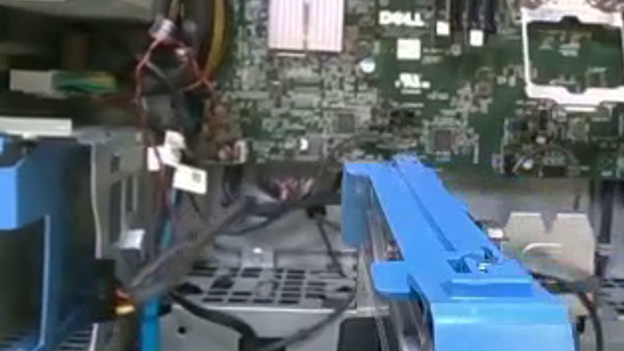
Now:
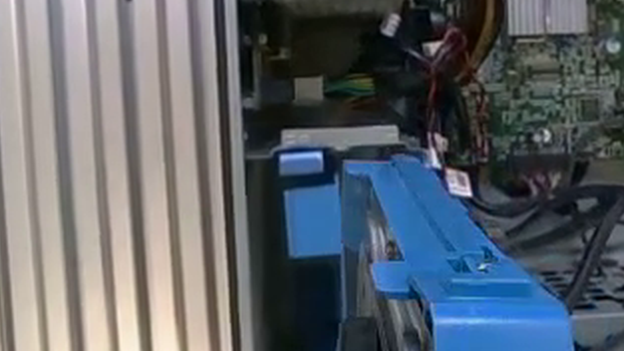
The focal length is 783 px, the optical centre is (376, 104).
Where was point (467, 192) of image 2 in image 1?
[201, 189]
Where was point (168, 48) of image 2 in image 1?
out of view
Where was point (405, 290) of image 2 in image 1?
on the gripper
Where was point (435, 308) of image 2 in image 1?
on the gripper
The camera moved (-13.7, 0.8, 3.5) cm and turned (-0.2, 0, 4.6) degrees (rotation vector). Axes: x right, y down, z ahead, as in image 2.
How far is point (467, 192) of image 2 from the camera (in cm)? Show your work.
Same point in image 1: (201, 189)
Lens distortion: small
Corrected for the turn = (201, 189) rotated by (0.2, 0, -4.6) degrees = (208, 200)
Parallax in x = 208 − 467 = -259 px
Pixels from centre = 208 − 376 = -168 px
Depth = (focal length × move right − pixels from centre × move ahead) ÷ parallax = (783 × (-13.7) − (-168) × 3.5) ÷ (-259) = (-10727.1 − (-588)) ÷ (-259) = -10139.1 ÷ (-259) = 39.1 cm
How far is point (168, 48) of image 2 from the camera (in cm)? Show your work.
Same point in image 1: out of view, so can't triangulate
Estimated depth ≈ 45.1 cm
